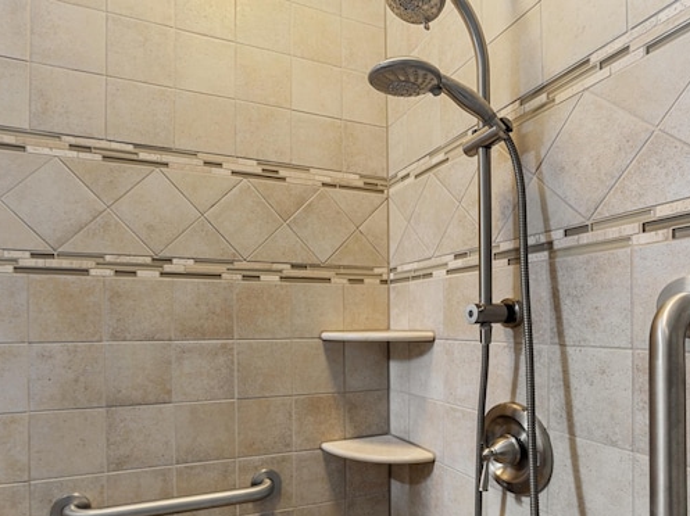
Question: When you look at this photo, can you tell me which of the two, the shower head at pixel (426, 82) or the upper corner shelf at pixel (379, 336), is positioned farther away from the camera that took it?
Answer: The upper corner shelf

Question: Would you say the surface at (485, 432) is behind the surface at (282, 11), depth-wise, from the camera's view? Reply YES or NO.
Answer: NO

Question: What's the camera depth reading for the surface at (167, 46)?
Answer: 123.4cm

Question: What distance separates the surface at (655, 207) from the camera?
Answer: 76.3cm

